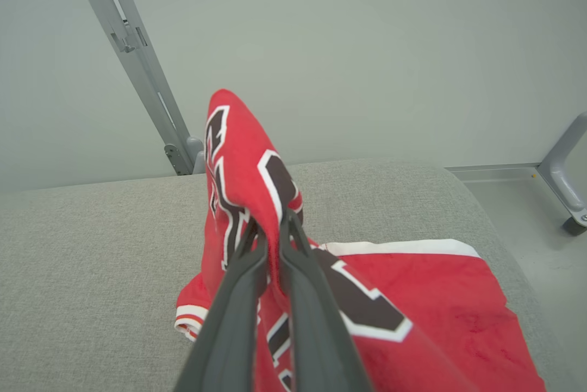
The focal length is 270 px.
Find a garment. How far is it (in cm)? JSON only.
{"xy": [477, 344], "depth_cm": 20.8}
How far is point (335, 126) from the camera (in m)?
0.650
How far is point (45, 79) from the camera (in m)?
0.572
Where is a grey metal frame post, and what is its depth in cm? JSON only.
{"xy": [124, 30], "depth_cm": 50.2}
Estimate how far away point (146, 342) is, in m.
0.256
